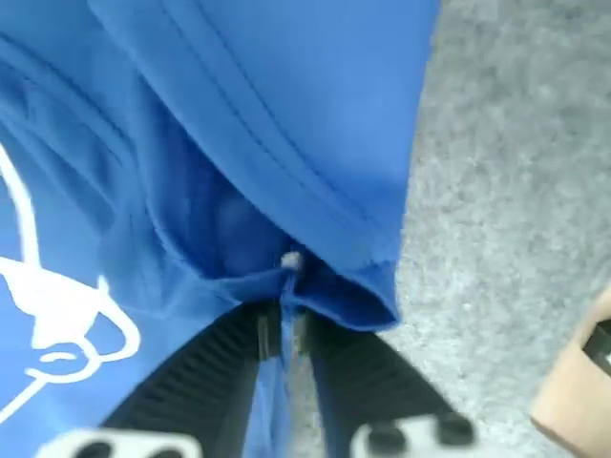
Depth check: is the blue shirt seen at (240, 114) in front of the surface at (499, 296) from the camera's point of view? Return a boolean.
True
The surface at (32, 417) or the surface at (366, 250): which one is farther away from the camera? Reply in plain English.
In this photo, of the surface at (32, 417) and the surface at (366, 250), the more distant one is the surface at (32, 417).
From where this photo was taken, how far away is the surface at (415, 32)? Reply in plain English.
The camera is separated from the surface at (415, 32) by 101 mm.
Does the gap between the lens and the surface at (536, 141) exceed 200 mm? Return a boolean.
False
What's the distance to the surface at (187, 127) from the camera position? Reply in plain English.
From the lens, the surface at (187, 127) is about 102 mm away.
